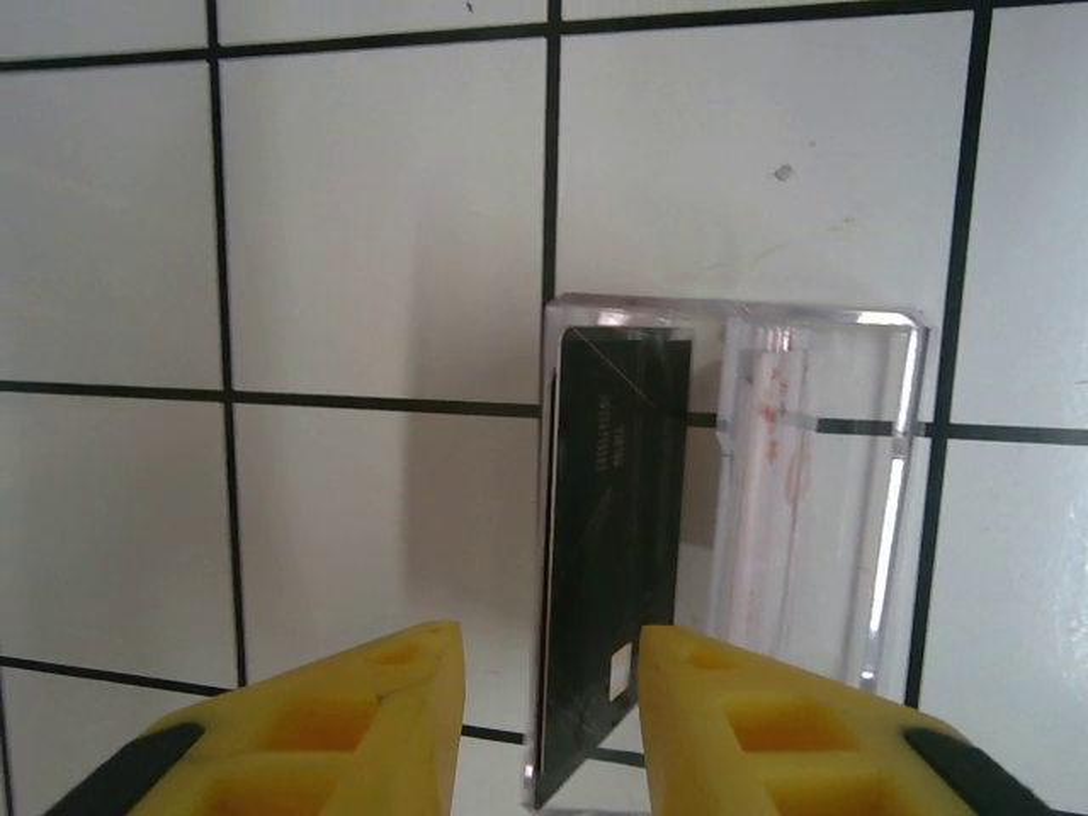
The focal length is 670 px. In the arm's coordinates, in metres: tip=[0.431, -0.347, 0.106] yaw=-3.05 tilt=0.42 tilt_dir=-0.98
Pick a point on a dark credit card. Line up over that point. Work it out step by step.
Dark credit card: at (612, 510)
Spot straight below the gripper: (585, 579)
Offset right in the picture ≈ 0.004 m
Offset up in the picture ≈ 0.010 m
Picture right, in the arm's axes = (cos(yaw), sin(yaw)) = (cos(-3.05), sin(-3.05)) = (-0.996, -0.091)
Picture up, in the arm's axes = (-sin(yaw), cos(yaw)) = (0.091, -0.996)
Move = offset right × picture right + offset up × picture up = 0.004 × (-0.996, -0.091) + 0.010 × (0.091, -0.996) = (-0.003, -0.010) m
New position = tip + move = (0.431, -0.347) + (-0.003, -0.010) = (0.428, -0.357) m
Distance to move = √((-0.003)² + (-0.010)²) = 0.010 m
Lined up before the move (within 0.02 m)? 0.010 < 0.02, so yes
